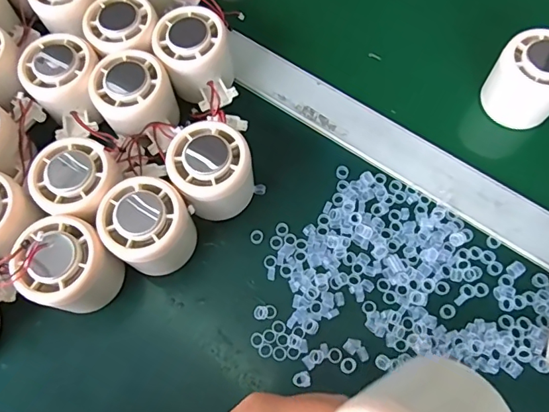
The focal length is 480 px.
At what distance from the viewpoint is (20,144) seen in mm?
346

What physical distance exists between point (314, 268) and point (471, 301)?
10.9 centimetres

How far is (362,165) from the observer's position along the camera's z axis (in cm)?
36.4

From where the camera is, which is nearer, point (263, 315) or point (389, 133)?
point (263, 315)

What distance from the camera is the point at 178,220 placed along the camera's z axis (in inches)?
11.79

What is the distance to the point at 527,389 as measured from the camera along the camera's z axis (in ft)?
1.000

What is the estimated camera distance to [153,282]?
1.111 feet

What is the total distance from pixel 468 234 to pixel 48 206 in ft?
0.947

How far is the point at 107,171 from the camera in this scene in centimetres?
31.3

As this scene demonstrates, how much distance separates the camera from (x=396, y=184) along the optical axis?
0.359 meters

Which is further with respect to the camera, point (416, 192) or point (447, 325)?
point (416, 192)

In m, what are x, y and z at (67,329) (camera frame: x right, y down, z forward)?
(-0.144, 0.086, 0.332)

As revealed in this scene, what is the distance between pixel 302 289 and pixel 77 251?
14.9 cm

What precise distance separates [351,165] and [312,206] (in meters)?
0.046

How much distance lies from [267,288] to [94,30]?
0.755 feet

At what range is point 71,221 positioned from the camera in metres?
0.302

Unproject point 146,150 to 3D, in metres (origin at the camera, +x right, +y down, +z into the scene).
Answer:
(-0.094, -0.041, 0.349)

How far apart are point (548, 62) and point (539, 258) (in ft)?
0.457

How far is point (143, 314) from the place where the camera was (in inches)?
13.19

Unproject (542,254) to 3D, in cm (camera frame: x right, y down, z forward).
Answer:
(19.0, 3.4, 33.6)

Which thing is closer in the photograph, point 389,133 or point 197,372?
point 197,372
